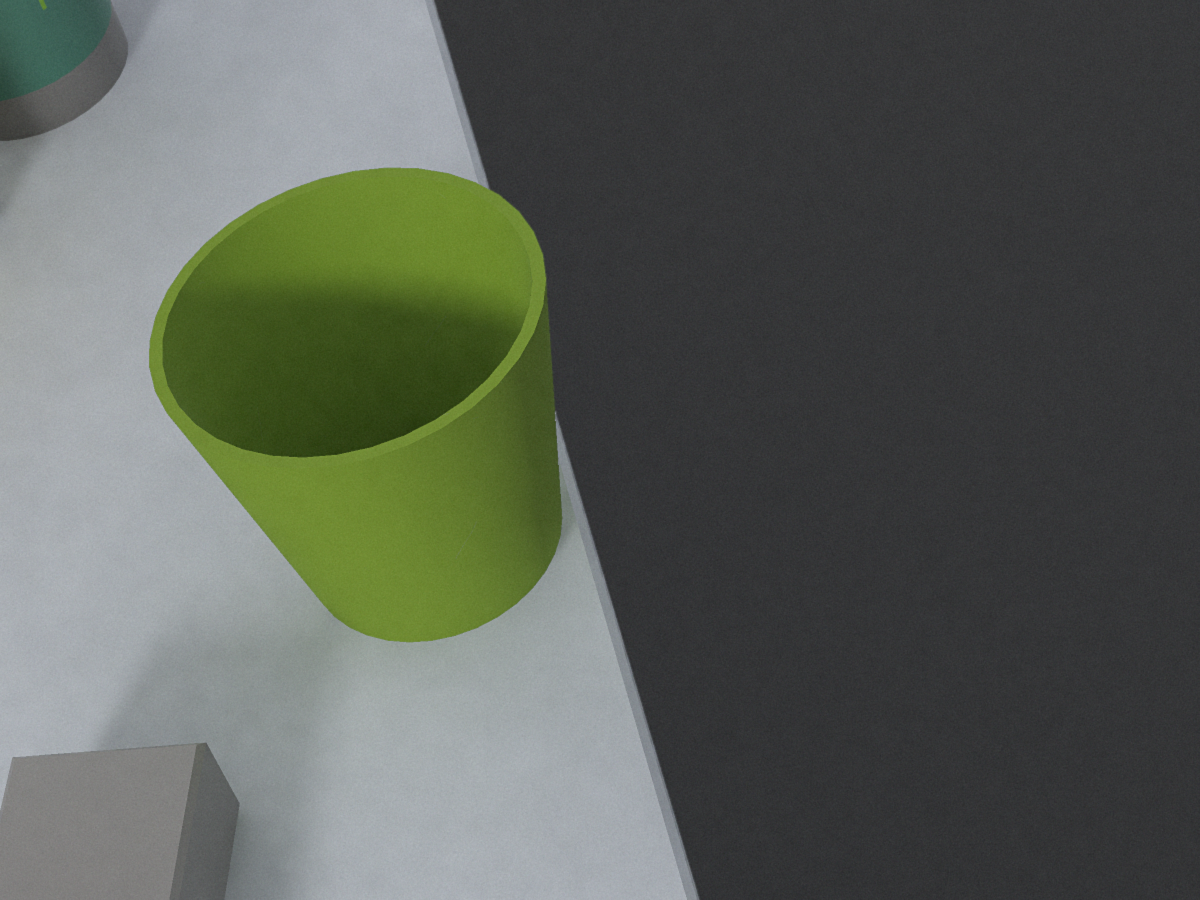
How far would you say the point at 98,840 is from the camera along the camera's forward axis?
1.866 ft

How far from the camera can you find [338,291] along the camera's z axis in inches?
24.73

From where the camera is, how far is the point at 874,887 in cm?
134.1

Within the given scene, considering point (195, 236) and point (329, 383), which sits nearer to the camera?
point (329, 383)

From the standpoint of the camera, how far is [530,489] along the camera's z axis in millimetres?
599

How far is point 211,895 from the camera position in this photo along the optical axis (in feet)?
1.89

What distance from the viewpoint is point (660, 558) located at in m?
1.51

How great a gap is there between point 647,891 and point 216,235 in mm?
177

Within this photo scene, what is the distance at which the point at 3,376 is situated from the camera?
0.71 metres

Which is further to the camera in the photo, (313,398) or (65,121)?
(65,121)

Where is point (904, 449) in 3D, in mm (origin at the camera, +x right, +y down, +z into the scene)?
(173, 0, 1522)

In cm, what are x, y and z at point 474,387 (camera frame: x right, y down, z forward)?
(-3.0, -1.5, 64.3)

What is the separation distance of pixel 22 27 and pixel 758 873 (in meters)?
0.74

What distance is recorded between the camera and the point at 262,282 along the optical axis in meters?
0.62

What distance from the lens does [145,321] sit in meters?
0.71

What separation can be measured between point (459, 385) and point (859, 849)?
0.76 metres

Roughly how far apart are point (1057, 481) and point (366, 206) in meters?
0.93

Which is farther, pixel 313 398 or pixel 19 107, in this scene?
pixel 19 107

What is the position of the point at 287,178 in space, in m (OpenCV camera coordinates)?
(-0.086, -0.075, 0.737)

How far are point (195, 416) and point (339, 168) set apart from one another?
0.532ft

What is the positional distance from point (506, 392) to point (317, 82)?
0.23 metres

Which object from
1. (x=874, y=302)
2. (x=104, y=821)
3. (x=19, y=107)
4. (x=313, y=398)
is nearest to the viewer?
(x=104, y=821)

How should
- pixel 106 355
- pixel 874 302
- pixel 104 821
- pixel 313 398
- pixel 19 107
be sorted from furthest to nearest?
1. pixel 874 302
2. pixel 19 107
3. pixel 106 355
4. pixel 313 398
5. pixel 104 821
